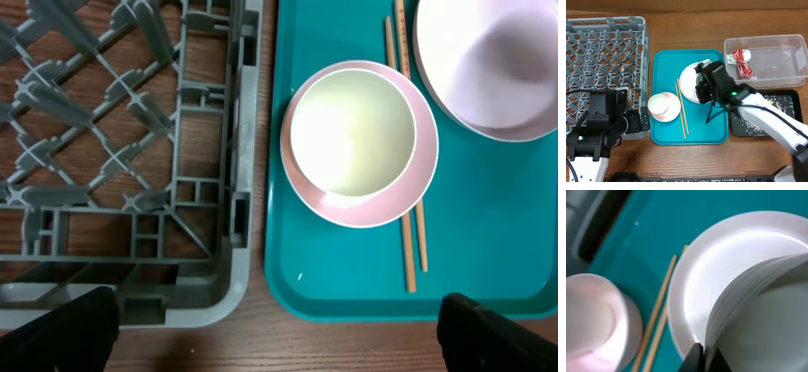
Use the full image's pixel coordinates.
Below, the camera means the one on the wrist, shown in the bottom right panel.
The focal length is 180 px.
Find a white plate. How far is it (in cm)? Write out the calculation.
Position in the image: (712, 283)
Opposite edges: (668, 312), (803, 217)
Size in pixels = √((803 - 668)² + (312 - 217)²) = 165 px
True size ≈ 18.4 cm
Distance from the camera = focal length · true size / size in pixels = 180 · 18.4 / 165 = 20.1 cm
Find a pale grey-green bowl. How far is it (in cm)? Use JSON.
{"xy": [794, 327], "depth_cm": 11.1}
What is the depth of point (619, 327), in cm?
22.7
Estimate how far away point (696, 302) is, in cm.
21.6
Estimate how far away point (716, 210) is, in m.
0.246
